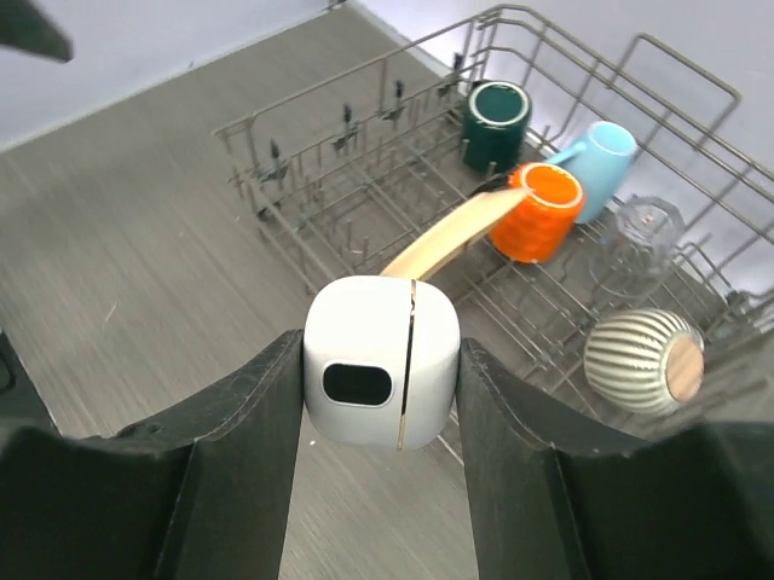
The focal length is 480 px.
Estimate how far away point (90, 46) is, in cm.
68.6
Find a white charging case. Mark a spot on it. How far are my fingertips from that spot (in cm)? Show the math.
Where the fingertips would meet: at (379, 346), depth ≈ 14.9 cm
White charging case: at (380, 335), depth ≈ 12.5 cm
Ahead = object depth - fingertip depth = 12.5 - 14.9 = -2.4 cm
Right of the fingertips ≈ 0.1 cm
Down from the fingertips ≈ -0.6 cm
Straight-line distance = sqrt(ahead^2 + right^2 + down^2) = sqrt((-2.4)^2 + 0.1^2 + (-0.6)^2) = 2.5 cm
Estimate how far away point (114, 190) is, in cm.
61.9
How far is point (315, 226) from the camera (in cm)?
61.0
